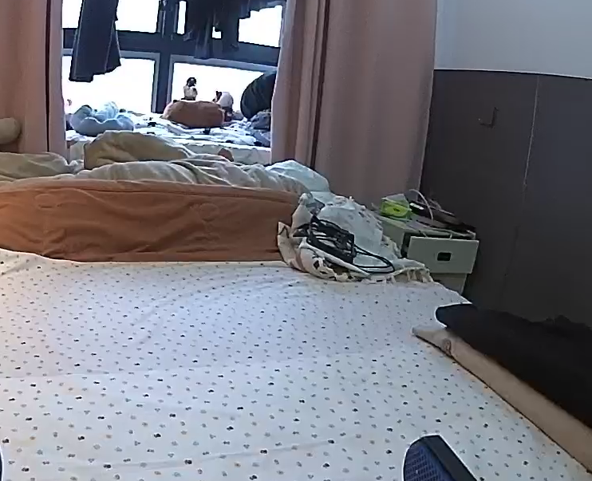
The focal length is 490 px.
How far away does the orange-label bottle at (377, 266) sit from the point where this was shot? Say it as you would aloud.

No orange-label bottle in view

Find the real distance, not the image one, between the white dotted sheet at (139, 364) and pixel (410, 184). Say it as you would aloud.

One hundred eighty-eight centimetres

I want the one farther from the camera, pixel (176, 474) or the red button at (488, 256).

Red button not found

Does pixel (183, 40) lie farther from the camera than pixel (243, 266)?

Yes

